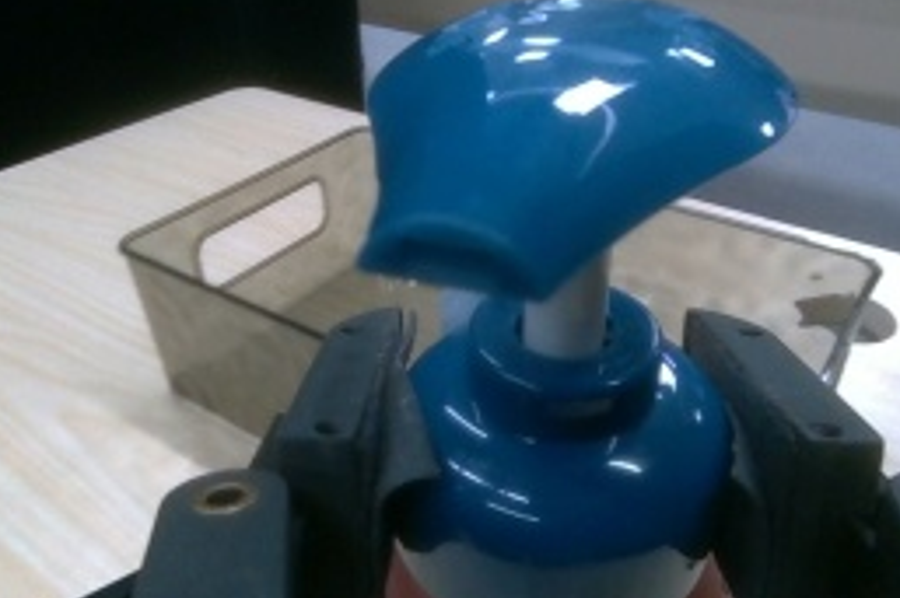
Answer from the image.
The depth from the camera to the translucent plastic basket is 36.6 cm.
